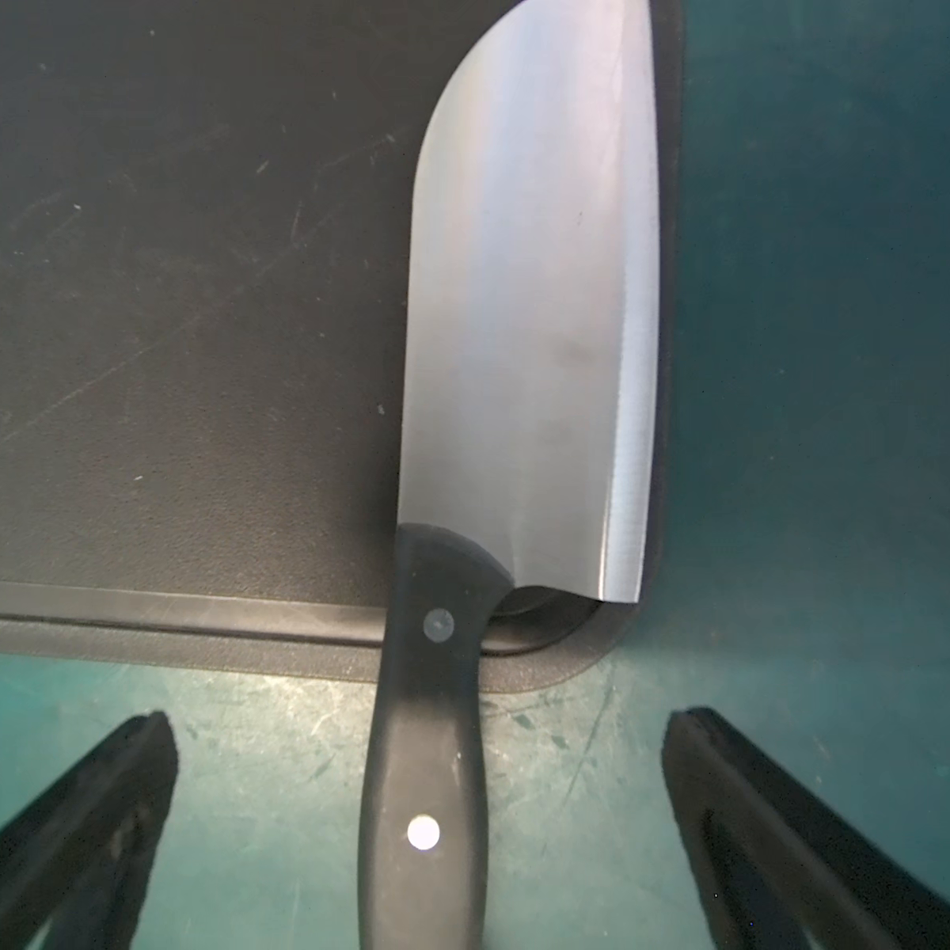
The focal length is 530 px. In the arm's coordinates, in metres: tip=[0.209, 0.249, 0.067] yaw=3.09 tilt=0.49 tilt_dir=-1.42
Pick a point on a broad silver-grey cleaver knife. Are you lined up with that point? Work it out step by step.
Broad silver-grey cleaver knife: at (537, 215)
Going straight down, the gripper lands at: (442, 675)
Offset right in the image ≈ 0.024 m
Offset up in the image ≈ 0.115 m
Image right, in the arm's axes = (cos(yaw), sin(yaw)) = (cos(3.09), sin(3.09)) = (-0.999, 0.052)
Image up, in the arm's axes = (-sin(yaw), cos(yaw)) = (-0.052, -0.999)
Move = offset right × image right + offset up × image up = 0.024 × (-0.999, 0.052) + 0.115 × (-0.052, -0.999) = (-0.030, -0.114) m
New position = tip + move = (0.209, 0.249) + (-0.030, -0.114) = (0.179, 0.135) m
Distance to move = √((-0.030)² + (-0.114)²) = 0.118 m
Lined up (within 0.02 m)? 0.118 ≥ 0.02, so no
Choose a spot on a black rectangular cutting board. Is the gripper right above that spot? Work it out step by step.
Black rectangular cutting board: at (56, 433)
Going straight down, the gripper lands at: (442, 675)
Offset right in the image ≈ -0.120 m
Offset up in the image ≈ 0.058 m
Image right, in the arm's axes = (cos(yaw), sin(yaw)) = (cos(3.09), sin(3.09)) = (-0.999, 0.052)
Image up, in the arm's axes = (-sin(yaw), cos(yaw)) = (-0.052, -0.999)
Move = offset right × image right + offset up × image up = -0.120 × (-0.999, 0.052) + 0.058 × (-0.052, -0.999) = (0.117, -0.064) m
New position = tip + move = (0.209, 0.249) + (0.117, -0.064) = (0.326, 0.185) m
Distance to move = √(0.117² + (-0.064)²) = 0.133 m
Lined up (within 0.02 m)? 0.133 ≥ 0.02, so no
